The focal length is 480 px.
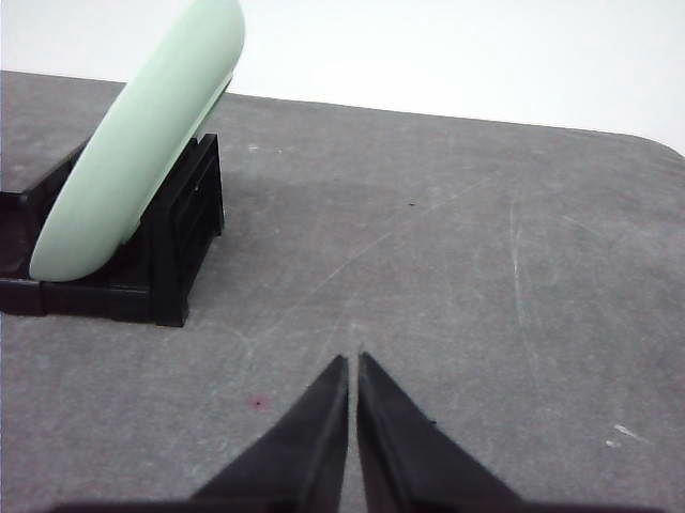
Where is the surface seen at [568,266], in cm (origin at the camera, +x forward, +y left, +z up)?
(39.1, -17.5, -0.9)

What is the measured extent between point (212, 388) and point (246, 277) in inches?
3.93

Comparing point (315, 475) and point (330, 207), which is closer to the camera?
point (315, 475)

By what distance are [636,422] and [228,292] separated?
10.00 inches

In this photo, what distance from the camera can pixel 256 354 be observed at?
0.280m

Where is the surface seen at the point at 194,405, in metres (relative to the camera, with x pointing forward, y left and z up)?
(0.247, 0.080, -0.077)

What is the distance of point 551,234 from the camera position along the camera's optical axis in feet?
1.426

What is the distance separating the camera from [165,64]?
8.06 inches

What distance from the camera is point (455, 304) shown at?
13.26 inches

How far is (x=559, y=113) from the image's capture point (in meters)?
0.694

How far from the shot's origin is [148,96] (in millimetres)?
202

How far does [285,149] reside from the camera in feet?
1.774

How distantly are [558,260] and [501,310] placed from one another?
0.317ft

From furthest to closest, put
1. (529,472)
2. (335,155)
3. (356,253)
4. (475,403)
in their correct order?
(335,155) > (356,253) > (475,403) > (529,472)

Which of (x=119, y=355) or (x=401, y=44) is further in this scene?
(x=401, y=44)

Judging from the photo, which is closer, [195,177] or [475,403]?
[475,403]

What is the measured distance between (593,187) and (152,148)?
1.563ft

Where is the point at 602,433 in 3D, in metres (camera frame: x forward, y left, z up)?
(0.258, -0.132, -0.094)

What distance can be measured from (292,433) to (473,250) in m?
0.336

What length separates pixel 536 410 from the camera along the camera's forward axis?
0.265 m

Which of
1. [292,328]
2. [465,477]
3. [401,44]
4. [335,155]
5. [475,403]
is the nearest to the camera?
[465,477]

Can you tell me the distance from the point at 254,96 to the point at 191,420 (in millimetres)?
545

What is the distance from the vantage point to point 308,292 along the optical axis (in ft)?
1.091
